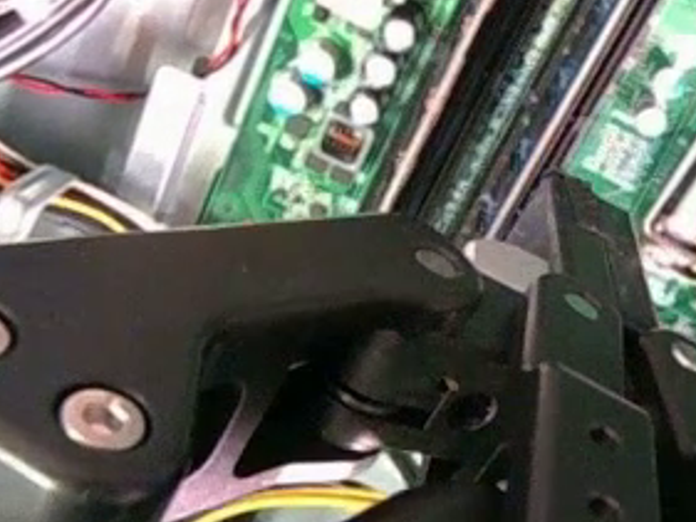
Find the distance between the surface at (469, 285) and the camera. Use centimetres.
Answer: About 12 centimeters.
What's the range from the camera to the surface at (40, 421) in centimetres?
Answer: About 7 centimeters.
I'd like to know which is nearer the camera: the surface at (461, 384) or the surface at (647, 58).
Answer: The surface at (461, 384).
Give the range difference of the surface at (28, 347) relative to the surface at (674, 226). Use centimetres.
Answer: About -14 centimeters.
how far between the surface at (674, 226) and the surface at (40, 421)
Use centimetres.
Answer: About 17 centimeters.
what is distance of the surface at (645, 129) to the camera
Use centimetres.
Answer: About 21 centimeters.
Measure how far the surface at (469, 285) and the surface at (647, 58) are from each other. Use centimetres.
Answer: About 11 centimeters.
